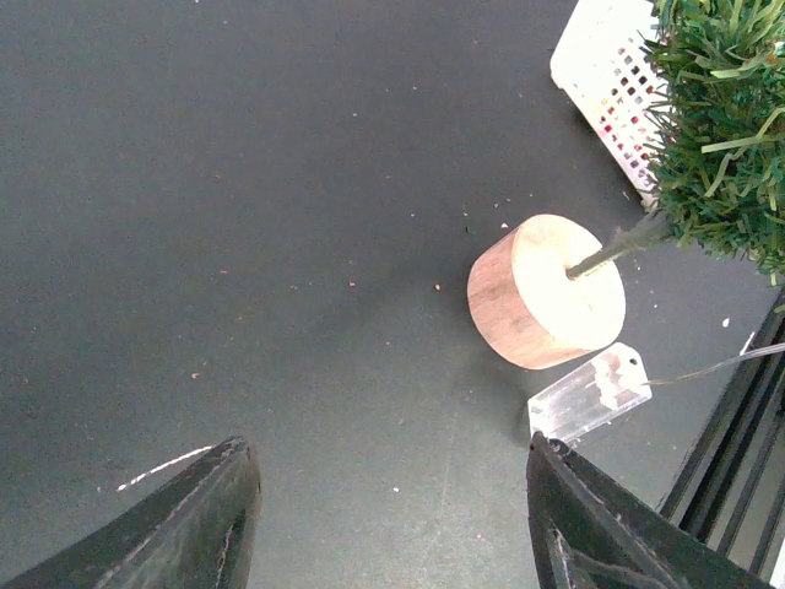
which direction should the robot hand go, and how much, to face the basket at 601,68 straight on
Right 17.9 centimetres / up 7.3 centimetres.
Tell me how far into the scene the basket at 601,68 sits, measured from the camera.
~42.4 centimetres.
